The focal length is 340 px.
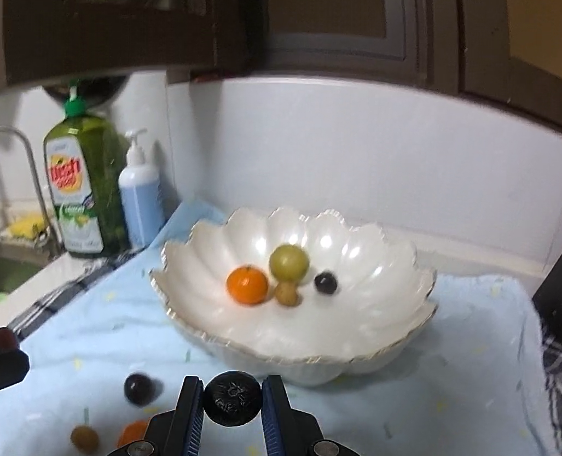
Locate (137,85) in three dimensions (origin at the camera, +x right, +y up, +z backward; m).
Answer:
(-0.207, 0.230, -0.453)

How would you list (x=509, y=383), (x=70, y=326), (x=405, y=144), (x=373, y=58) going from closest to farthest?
(x=509, y=383) < (x=70, y=326) < (x=405, y=144) < (x=373, y=58)

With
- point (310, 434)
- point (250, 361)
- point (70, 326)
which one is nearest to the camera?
point (310, 434)

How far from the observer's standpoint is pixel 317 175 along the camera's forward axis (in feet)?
1.49

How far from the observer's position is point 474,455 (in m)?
0.19

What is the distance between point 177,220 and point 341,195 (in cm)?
23.8

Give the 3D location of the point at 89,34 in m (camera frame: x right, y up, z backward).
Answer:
(-0.159, 0.187, -0.234)

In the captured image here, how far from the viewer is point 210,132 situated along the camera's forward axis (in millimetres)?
462

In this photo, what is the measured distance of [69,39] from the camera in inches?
8.58

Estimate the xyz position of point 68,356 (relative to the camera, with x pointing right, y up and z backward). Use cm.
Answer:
(-21.0, -12.1, -26.8)

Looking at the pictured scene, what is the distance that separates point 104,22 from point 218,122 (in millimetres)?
226

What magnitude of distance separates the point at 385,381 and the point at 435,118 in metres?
0.32

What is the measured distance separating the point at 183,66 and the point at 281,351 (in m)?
0.34

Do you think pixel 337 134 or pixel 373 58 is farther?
pixel 373 58

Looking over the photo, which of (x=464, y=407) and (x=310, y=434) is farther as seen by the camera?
(x=464, y=407)

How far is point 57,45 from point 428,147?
0.41 m

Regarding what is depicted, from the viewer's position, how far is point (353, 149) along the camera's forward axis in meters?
0.43

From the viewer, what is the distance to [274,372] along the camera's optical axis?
0.753ft

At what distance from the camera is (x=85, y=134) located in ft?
1.29

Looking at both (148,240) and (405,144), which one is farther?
(148,240)

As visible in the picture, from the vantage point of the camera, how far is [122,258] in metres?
0.45

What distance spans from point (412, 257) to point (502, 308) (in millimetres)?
147

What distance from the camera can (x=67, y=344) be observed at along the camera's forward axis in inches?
11.13
